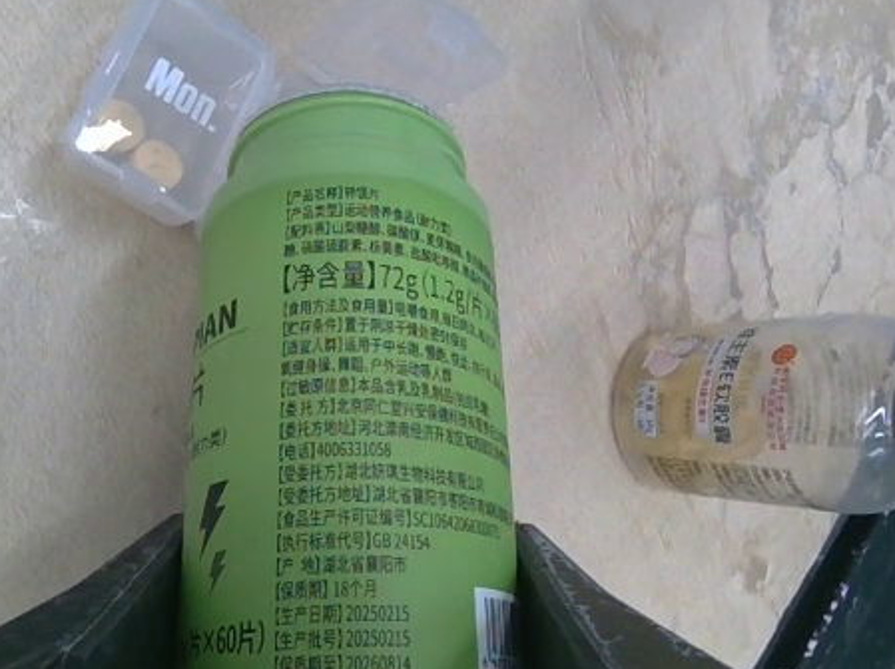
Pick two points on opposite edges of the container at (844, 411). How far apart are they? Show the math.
Actual span ~ 4.8 cm
Edge pixels: (831, 315), (831, 510)
Apparent span = 510 - 315 = 195 px
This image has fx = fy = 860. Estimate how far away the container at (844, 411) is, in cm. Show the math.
Depth = focal length * actual span / apparent span = 860 * 4.8 / 195 = 21.2 cm
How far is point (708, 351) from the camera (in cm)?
22.9
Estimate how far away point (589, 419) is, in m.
0.25
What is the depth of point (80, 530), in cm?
17.1
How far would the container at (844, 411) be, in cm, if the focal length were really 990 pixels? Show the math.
Depth = focal length * actual span / apparent span = 990 * 4.8 / 195 = 24.4 cm
